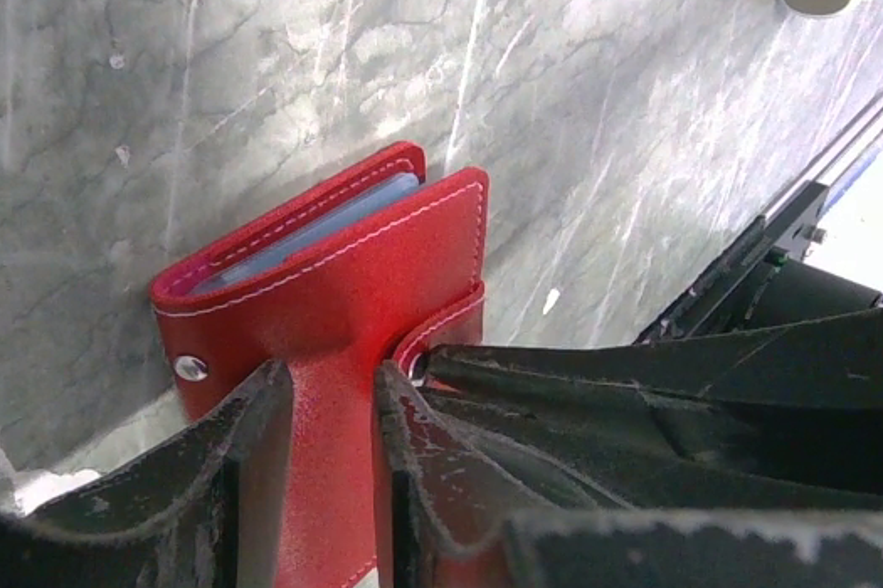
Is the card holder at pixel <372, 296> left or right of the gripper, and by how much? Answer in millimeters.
That's 9 mm right.
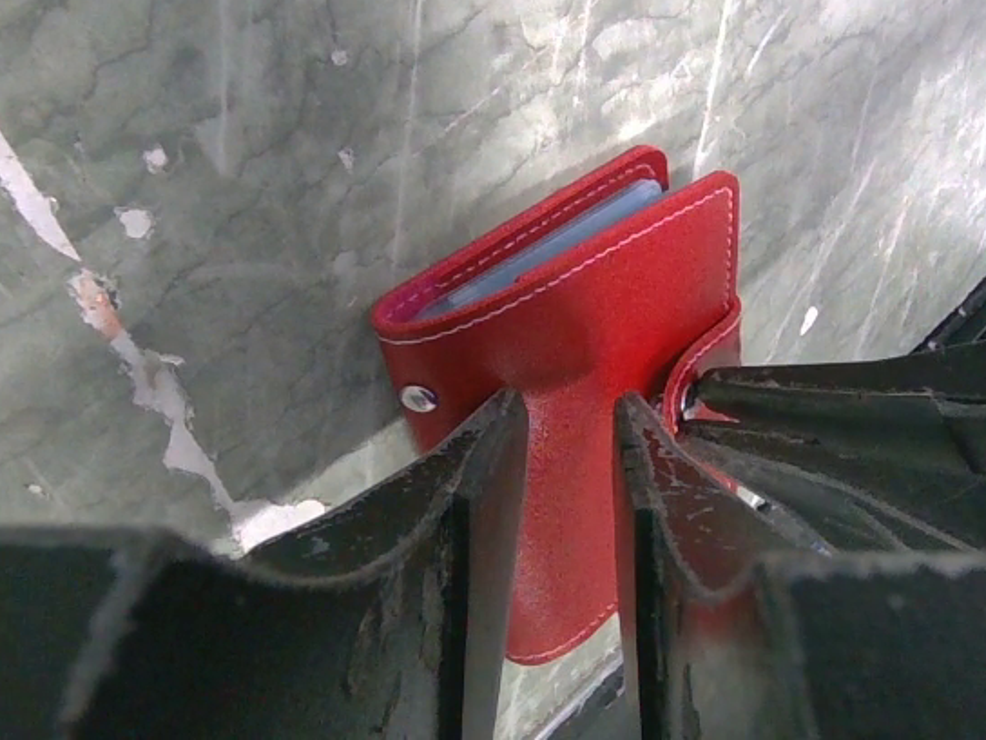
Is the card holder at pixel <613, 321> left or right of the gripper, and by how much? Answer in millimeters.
That's 9 mm right.
